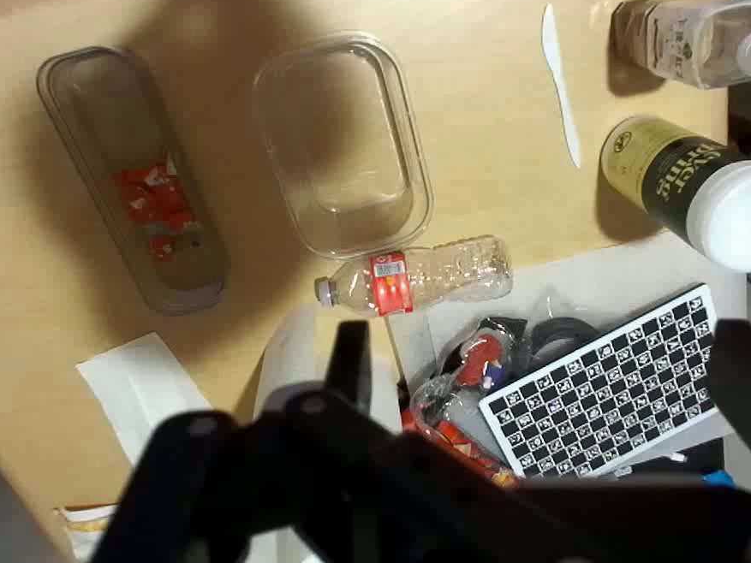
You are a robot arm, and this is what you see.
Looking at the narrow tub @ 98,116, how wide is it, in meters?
0.106m
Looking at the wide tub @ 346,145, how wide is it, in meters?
0.146m
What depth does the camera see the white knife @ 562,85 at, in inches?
24.6in
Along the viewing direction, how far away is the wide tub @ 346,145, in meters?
0.622m
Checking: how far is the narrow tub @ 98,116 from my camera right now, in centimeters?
58.1cm
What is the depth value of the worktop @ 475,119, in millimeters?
628mm
